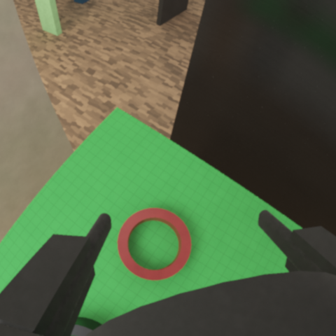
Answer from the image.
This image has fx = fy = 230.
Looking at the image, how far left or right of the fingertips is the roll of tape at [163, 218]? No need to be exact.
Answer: left 13 millimeters
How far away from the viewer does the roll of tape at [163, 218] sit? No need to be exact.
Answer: ~332 millimeters
